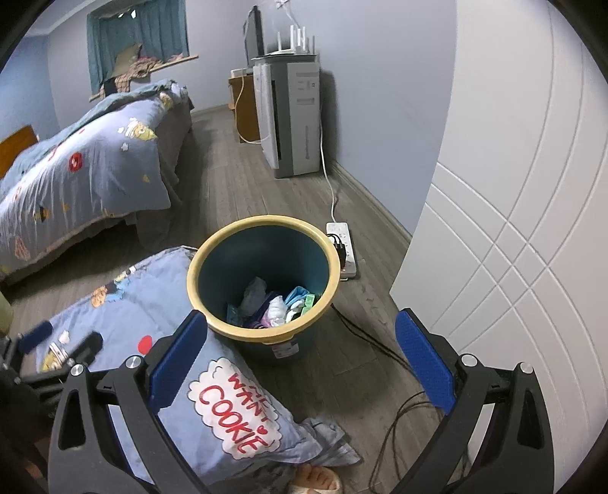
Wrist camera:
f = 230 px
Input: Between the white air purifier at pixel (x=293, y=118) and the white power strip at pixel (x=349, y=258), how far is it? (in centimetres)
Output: 67 cm
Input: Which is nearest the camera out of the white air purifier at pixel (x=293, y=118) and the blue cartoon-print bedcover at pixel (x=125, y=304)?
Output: I'd say the blue cartoon-print bedcover.
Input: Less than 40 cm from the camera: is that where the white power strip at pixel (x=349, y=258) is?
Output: no
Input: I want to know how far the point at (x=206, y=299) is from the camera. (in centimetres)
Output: 38 cm or so.
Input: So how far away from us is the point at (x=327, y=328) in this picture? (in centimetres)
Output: It's about 57 cm away.
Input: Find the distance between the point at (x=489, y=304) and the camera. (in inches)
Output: Approximately 11 in.
